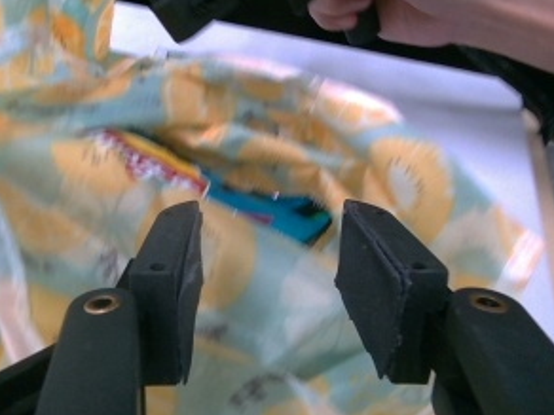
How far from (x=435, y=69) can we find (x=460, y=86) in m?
0.028

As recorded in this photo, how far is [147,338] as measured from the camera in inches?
2.82

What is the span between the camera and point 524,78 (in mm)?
355

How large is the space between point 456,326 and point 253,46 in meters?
0.340

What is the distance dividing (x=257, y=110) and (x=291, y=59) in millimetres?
164

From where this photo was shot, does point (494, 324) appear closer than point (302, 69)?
Yes

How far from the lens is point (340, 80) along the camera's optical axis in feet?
1.123

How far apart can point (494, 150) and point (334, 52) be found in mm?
156

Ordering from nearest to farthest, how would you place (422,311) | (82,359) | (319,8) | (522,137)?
1. (82,359)
2. (422,311)
3. (319,8)
4. (522,137)

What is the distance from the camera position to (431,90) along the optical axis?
347 mm

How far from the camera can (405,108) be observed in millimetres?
324

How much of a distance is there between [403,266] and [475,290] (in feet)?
0.042

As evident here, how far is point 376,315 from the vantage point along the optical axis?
0.278ft

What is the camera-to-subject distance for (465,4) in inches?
9.40

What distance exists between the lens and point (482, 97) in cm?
34.8

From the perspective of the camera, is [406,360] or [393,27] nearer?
[406,360]

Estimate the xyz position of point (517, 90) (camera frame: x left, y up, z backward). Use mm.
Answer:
(-192, 95, -354)

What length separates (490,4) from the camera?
23.8cm

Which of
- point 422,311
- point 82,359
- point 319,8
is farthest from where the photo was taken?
point 319,8

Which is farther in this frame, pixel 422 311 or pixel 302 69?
pixel 302 69

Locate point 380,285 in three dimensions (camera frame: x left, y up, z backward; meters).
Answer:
(-0.020, -0.015, -0.083)

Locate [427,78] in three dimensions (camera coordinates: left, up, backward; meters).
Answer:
(-0.124, 0.107, -0.358)

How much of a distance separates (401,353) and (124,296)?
0.051 metres
